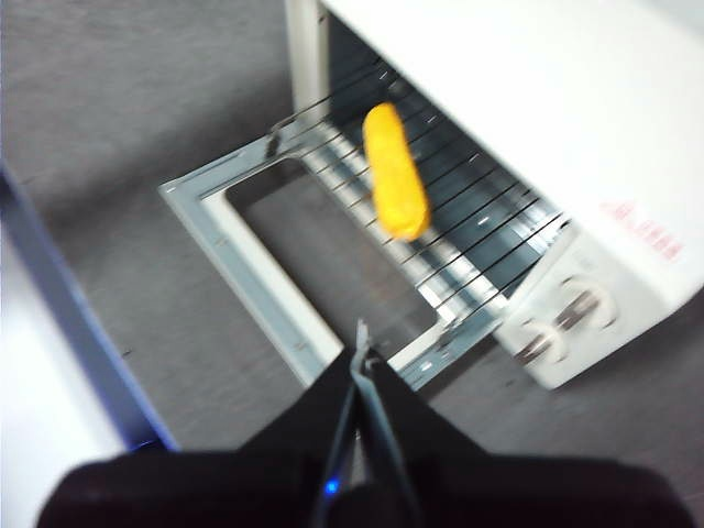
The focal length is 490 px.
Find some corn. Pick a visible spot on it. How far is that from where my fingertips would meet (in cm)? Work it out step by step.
Where the fingertips would meet: pixel (360, 358), depth ≈ 13.4 cm
Corn: pixel (396, 187), depth ≈ 38.8 cm
Ahead = object depth - fingertip depth = 38.8 - 13.4 = 25.4 cm
Right of the fingertips ≈ 2.8 cm
Down from the fingertips ≈ -8.5 cm
Distance = sqrt(ahead^2 + right^2 + down^2) = sqrt(25.4^2 + 2.8^2 + (-8.5)^2) = 26.9 cm
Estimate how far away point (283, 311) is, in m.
0.42
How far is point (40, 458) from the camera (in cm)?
38.5
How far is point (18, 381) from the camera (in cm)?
40.9
